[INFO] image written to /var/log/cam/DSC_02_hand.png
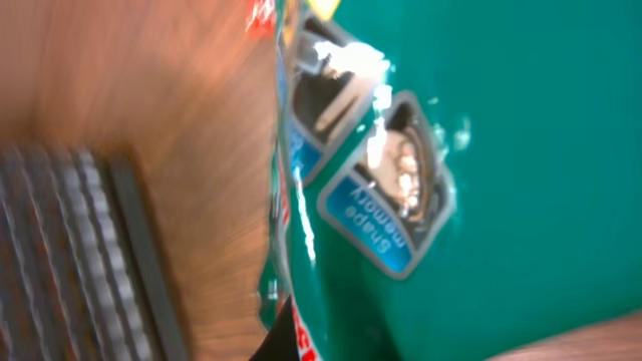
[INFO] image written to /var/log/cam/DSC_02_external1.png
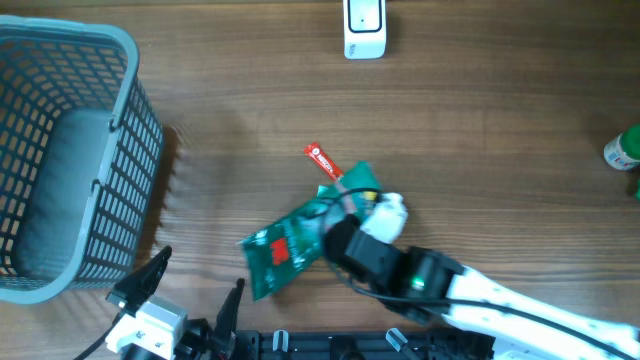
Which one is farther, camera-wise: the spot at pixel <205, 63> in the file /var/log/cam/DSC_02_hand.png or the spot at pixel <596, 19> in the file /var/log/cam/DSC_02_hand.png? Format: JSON {"answer": "spot at pixel <205, 63> in the file /var/log/cam/DSC_02_hand.png"}
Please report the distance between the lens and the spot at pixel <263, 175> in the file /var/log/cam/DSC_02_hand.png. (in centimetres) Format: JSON {"answer_cm": 28.7}
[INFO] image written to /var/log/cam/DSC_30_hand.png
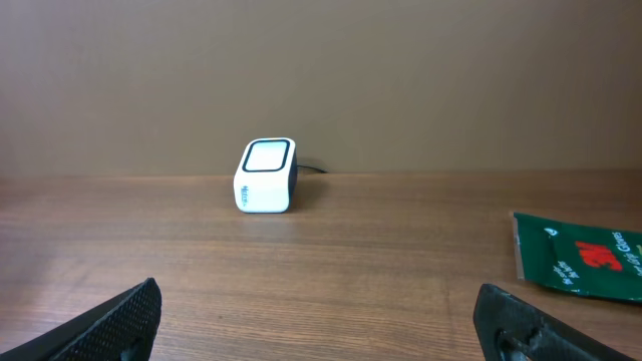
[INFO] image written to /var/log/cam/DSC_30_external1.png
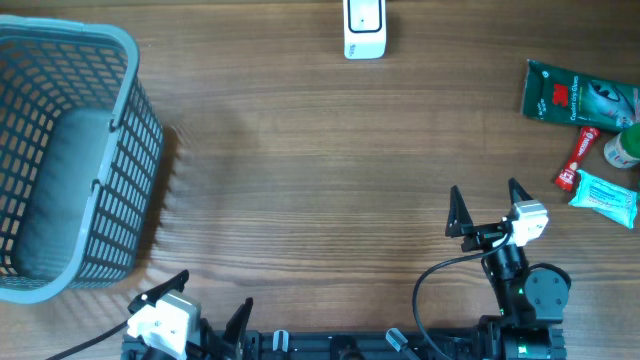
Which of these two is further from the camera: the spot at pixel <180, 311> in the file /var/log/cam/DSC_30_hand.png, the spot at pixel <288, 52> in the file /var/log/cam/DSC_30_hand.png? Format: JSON {"answer": "spot at pixel <288, 52> in the file /var/log/cam/DSC_30_hand.png"}
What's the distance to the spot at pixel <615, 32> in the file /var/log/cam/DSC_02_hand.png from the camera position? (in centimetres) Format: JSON {"answer_cm": 13.4}
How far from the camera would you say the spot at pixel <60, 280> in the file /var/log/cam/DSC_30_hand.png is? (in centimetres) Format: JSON {"answer_cm": 41.1}
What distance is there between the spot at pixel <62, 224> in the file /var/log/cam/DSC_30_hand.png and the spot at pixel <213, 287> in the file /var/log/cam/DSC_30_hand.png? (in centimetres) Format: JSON {"answer_cm": 35.9}
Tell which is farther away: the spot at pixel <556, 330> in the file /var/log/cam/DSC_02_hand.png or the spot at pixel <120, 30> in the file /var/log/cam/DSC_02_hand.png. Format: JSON {"answer": "spot at pixel <120, 30> in the file /var/log/cam/DSC_02_hand.png"}
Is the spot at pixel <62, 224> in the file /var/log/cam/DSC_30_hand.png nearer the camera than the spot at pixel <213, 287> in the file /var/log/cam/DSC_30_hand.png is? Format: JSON {"answer": false}
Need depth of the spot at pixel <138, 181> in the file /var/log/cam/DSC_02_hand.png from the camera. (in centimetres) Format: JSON {"answer_cm": 43.8}
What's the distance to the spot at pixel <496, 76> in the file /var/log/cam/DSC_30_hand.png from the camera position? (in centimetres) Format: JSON {"answer_cm": 51.8}
